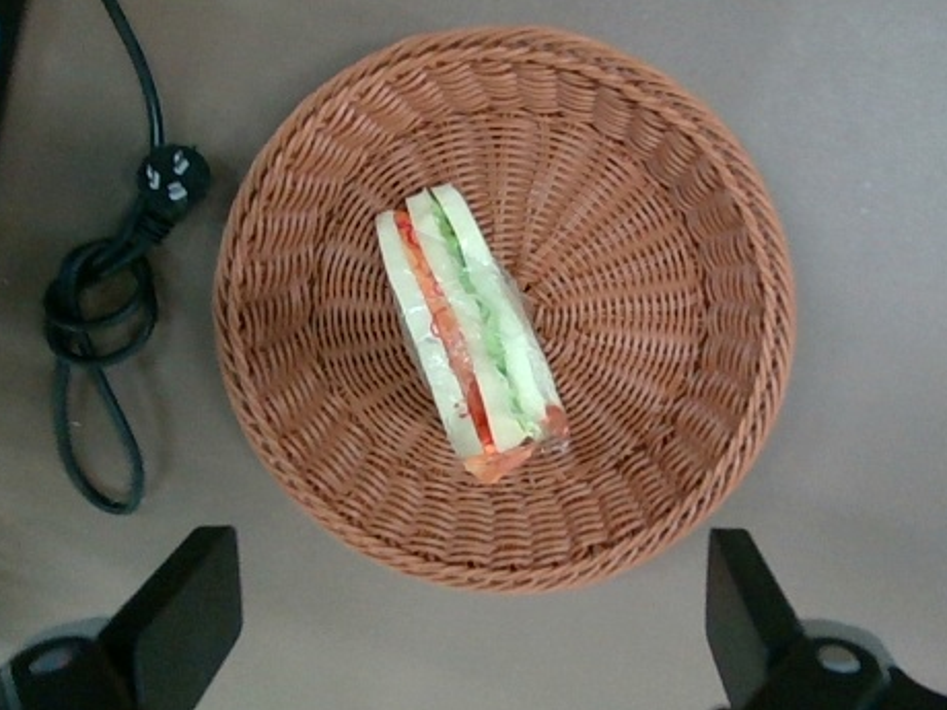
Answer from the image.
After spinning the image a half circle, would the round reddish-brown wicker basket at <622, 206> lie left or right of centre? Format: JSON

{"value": "left"}

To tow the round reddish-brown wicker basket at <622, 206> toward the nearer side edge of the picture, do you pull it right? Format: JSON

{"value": "yes"}

